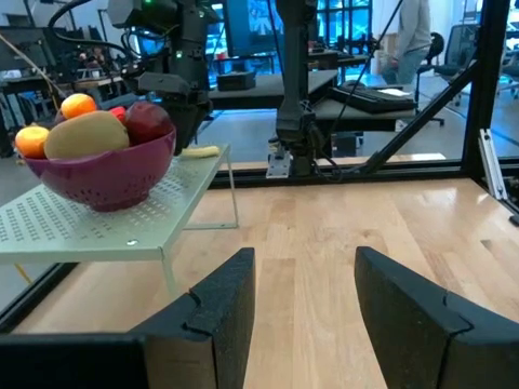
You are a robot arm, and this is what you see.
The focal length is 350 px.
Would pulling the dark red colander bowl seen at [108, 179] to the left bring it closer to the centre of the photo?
no

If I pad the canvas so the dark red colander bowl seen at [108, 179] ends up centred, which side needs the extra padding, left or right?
left

